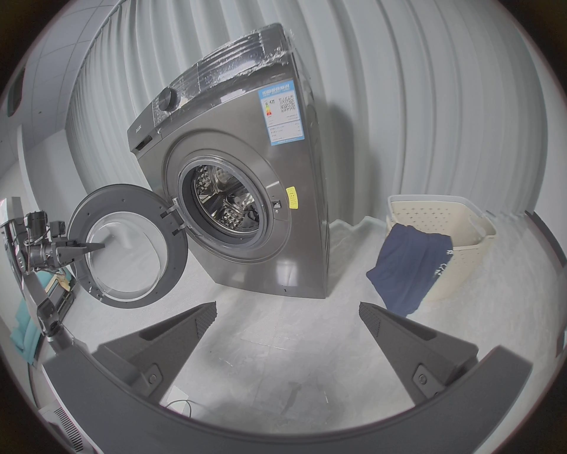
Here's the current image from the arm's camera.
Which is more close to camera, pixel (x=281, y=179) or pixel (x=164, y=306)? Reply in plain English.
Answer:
Pixel (x=281, y=179) is nearer.
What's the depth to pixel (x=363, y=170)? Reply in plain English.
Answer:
That's 74.8 cm.
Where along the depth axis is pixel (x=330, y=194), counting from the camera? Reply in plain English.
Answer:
It's roughly 87.8 cm from the lens.
